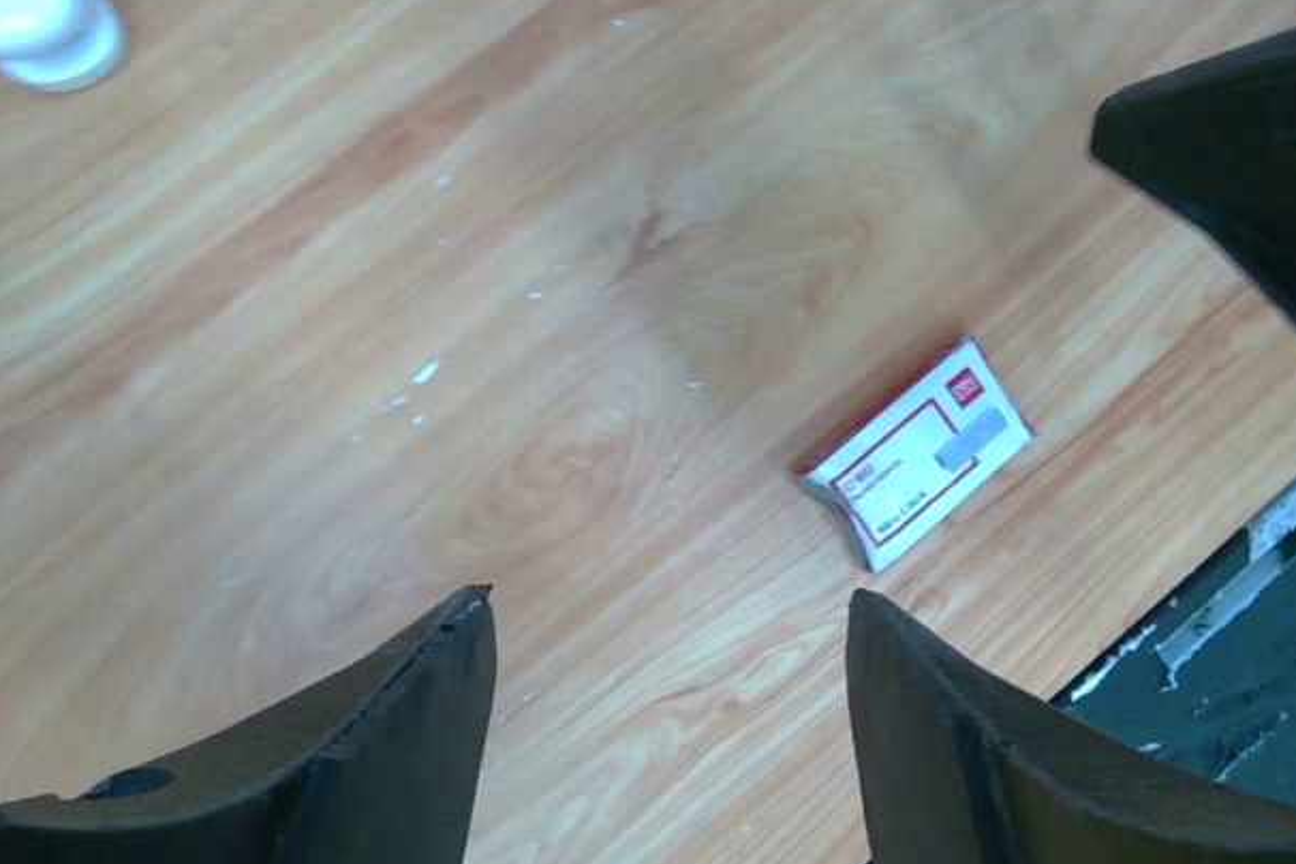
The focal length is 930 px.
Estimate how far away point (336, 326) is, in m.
0.257
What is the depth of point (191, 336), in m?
0.250
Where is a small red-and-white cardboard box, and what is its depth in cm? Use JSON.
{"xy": [946, 433], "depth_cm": 28.6}
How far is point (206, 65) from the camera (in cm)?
24.5
